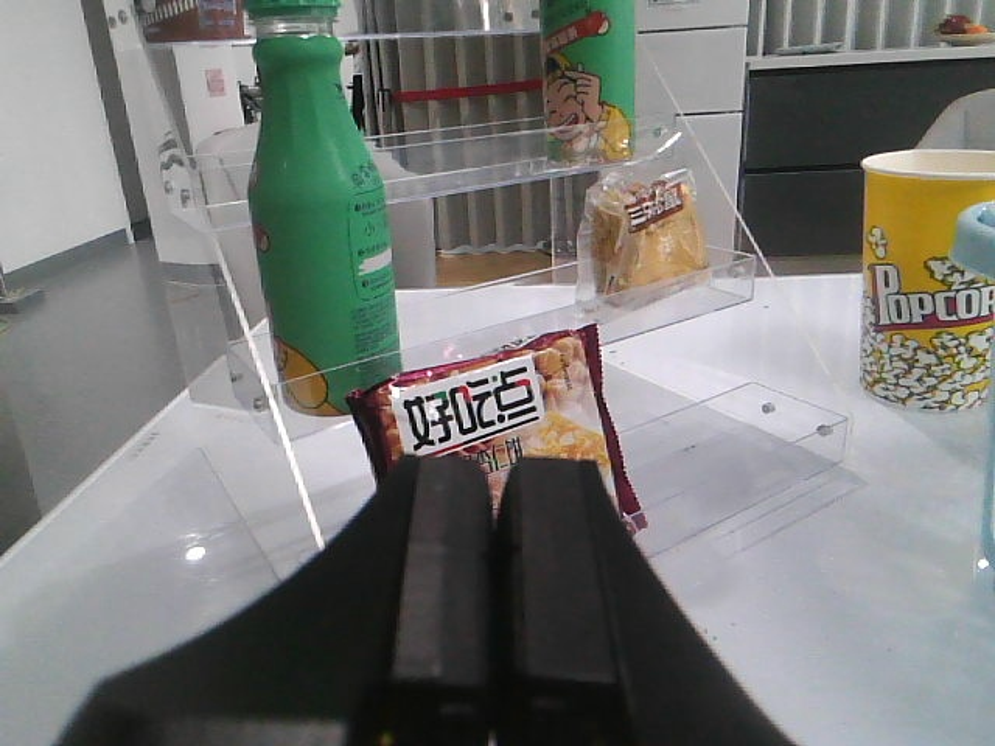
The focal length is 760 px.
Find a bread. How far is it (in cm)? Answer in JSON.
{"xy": [645, 233], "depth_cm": 48.5}
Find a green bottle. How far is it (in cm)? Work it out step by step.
Position in the image: (319, 233)
Opposite edges: (249, 213), (384, 195)
Size in pixels = sqrt((384 - 249)^2 + (213 - 195)^2) = 136 px
Actual size ≈ 6.5 cm
Depth = focal length * actual size / size in pixels = 760 * 6.5 / 136 = 36.3 cm
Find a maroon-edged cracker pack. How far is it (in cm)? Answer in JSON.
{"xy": [498, 428], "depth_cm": 37.7}
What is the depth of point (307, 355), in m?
0.38
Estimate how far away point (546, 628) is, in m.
0.08
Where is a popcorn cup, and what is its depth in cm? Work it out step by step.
Position in the image: (925, 280)
Opposite edges: (926, 409), (928, 149)
Size in pixels = sqrt((928 - 926)^2 + (409 - 149)^2) = 260 px
Actual size ≈ 19.8 cm
Depth = focal length * actual size / size in pixels = 760 * 19.8 / 260 = 57.9 cm
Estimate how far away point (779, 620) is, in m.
0.38
